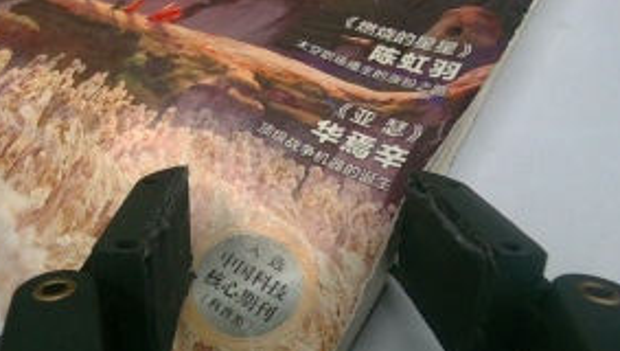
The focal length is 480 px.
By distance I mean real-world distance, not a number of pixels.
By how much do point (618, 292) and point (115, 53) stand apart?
0.122 meters

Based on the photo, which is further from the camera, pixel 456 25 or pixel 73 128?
pixel 456 25

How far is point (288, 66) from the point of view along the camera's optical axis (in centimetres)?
12.2

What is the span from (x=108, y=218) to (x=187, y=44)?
57mm

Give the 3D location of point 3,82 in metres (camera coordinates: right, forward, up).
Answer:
(-0.081, 0.117, 0.025)

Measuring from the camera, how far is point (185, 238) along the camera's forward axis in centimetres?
8.5

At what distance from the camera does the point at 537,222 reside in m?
0.125

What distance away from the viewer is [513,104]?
0.146 metres

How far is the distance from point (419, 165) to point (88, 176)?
0.069 m

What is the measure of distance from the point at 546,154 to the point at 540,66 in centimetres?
3.5

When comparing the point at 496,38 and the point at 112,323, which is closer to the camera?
the point at 112,323

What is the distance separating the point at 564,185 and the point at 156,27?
0.390 feet

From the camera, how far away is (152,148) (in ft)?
0.337

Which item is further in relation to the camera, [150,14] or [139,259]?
[150,14]

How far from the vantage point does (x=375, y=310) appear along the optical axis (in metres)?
0.092

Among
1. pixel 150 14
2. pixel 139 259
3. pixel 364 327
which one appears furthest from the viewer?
pixel 150 14

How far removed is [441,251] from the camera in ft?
0.266

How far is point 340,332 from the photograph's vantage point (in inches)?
3.26

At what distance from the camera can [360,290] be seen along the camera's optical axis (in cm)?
8.7

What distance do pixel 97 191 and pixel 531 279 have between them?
0.264 ft

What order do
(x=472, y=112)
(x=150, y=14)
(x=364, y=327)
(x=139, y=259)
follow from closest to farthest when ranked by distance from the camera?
(x=139, y=259), (x=364, y=327), (x=472, y=112), (x=150, y=14)

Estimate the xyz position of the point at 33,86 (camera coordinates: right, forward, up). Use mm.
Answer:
(-71, 116, 23)

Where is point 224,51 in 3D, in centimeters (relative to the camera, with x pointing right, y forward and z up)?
(-2.3, 12.6, 3.3)
